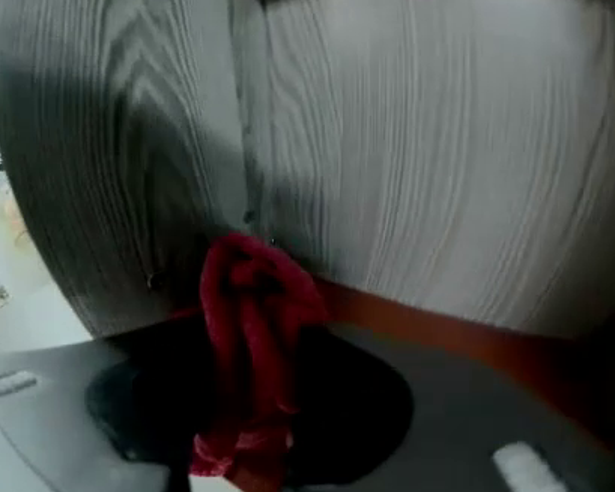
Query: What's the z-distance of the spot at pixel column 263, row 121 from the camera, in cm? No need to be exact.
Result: It's roughly 12 cm from the lens.
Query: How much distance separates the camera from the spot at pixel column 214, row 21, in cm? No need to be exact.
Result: 7 cm from the camera.
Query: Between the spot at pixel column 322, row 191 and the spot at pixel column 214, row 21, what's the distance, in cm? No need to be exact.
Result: About 11 cm apart.
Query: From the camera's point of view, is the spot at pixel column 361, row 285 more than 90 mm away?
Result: yes
